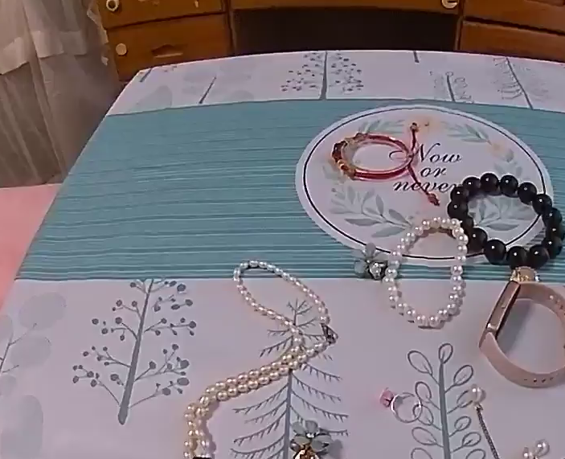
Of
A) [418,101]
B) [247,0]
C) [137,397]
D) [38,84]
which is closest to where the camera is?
[137,397]

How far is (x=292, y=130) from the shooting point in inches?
17.65

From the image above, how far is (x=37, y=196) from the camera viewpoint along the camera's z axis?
0.67 meters

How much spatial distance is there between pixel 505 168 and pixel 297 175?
171mm

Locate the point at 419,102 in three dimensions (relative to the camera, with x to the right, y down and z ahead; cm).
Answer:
(12.9, -12.9, 46.4)

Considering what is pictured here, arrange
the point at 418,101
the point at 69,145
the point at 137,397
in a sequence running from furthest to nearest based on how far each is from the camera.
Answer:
the point at 69,145 → the point at 418,101 → the point at 137,397

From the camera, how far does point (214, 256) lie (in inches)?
13.66

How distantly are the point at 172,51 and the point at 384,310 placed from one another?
3.410 ft

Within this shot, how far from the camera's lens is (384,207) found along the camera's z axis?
35.9cm

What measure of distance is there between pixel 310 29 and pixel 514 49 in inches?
17.49

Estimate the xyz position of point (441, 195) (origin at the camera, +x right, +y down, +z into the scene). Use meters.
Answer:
(0.119, -0.028, 0.361)

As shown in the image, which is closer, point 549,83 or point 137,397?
point 137,397

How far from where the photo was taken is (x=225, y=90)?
1.721 ft

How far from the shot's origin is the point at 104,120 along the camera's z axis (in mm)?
526

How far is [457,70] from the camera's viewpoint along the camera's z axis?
0.51 metres

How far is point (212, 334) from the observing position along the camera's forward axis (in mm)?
299

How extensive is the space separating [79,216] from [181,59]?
0.85 m

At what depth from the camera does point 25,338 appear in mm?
321

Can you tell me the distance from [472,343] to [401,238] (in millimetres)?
90

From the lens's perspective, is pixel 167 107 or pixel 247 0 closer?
pixel 167 107

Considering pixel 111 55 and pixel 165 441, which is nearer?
pixel 165 441

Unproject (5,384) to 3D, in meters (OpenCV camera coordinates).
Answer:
(-0.201, 0.095, 0.296)

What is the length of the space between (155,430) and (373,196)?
0.23 meters
